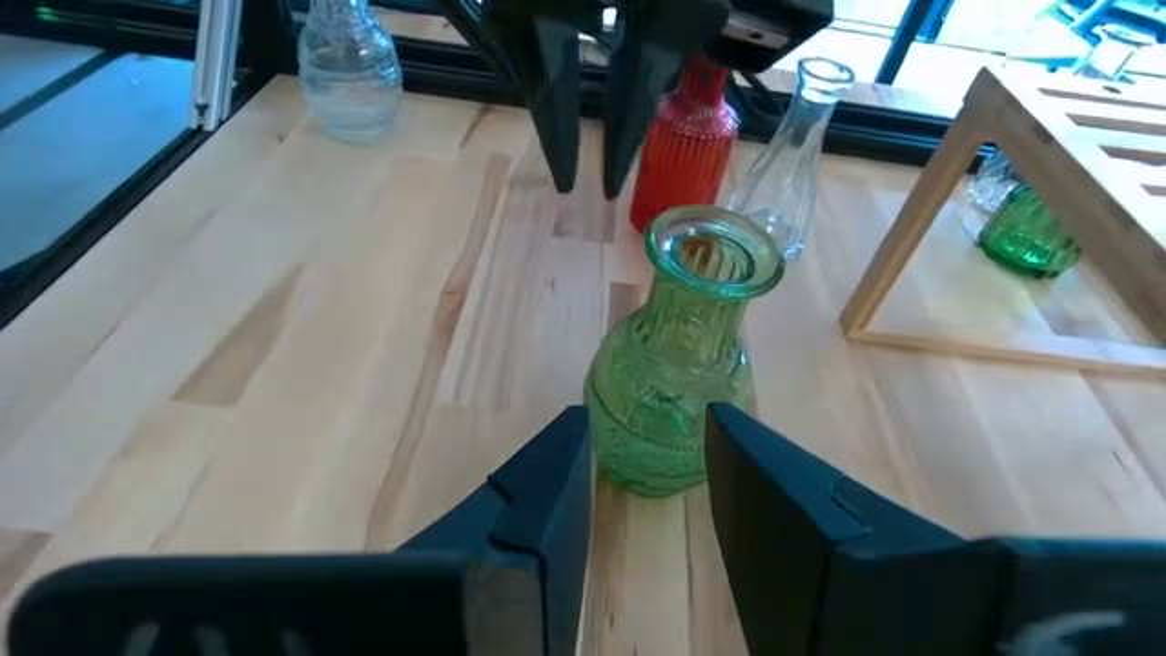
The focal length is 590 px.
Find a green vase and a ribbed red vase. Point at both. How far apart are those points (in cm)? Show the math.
Green vase: pixel (1026, 239), depth ≈ 44.4 cm
Ribbed red vase: pixel (689, 137), depth ≈ 37.5 cm
Offset in the image plane ≈ 27.3 cm
Depth offset = 44.4 - 37.5 = 6.9 cm
Total distance = √(offset in the image plane² + depth offset²) = √(27.3² + 6.9²) = 28.2 cm
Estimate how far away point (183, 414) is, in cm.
28.6
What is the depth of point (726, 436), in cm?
9.0
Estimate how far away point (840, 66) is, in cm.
36.5
